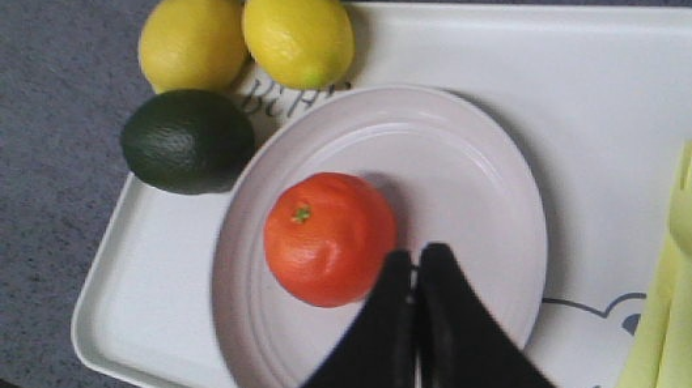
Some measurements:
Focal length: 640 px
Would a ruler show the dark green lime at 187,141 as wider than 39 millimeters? yes
